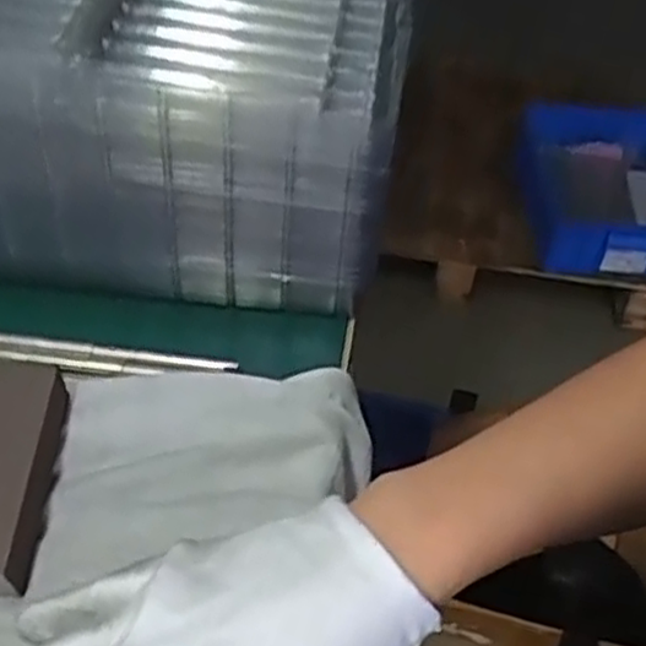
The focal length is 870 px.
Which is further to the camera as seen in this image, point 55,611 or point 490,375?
point 490,375

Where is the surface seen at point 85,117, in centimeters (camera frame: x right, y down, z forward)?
(-10.4, -8.9, 39.8)

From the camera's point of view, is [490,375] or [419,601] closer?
[419,601]

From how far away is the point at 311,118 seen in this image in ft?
1.306

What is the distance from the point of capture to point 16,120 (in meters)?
0.403

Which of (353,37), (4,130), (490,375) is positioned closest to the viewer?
(4,130)

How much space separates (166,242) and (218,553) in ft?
0.588

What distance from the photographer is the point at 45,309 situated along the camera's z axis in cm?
47.4

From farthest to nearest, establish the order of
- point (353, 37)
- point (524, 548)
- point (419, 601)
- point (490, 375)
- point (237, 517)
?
point (490, 375) → point (353, 37) → point (237, 517) → point (524, 548) → point (419, 601)

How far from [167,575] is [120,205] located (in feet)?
0.636

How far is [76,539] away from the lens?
36.2 centimetres

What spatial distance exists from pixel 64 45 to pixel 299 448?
8.21 inches

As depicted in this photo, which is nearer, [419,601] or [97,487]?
[419,601]

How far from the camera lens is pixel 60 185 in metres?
0.425

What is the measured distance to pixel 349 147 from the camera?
0.402 m

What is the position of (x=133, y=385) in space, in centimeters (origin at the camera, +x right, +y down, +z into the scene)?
(-8.8, 2.9, 40.3)

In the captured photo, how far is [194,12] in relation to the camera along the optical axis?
44.2 centimetres

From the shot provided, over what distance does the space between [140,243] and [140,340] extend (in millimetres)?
60

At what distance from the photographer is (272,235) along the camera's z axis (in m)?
0.436

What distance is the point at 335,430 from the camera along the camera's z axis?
407 millimetres

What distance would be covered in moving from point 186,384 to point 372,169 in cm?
12.9

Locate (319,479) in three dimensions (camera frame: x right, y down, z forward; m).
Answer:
(-0.002, 0.071, 0.389)

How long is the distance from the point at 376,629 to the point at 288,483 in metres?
0.100
